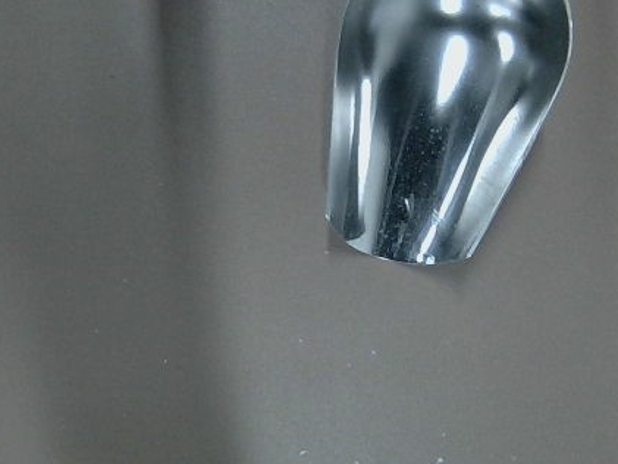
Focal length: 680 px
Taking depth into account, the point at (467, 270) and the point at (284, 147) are 10.5 centimetres apart.
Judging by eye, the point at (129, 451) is 32.7 centimetres from the camera.
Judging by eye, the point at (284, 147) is 32.1 centimetres from the camera.
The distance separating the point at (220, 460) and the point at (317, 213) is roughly 12.9 centimetres.
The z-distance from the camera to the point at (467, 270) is 32.4 centimetres.
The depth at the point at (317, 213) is 32.3 centimetres.
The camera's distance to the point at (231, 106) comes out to 32.1 centimetres.
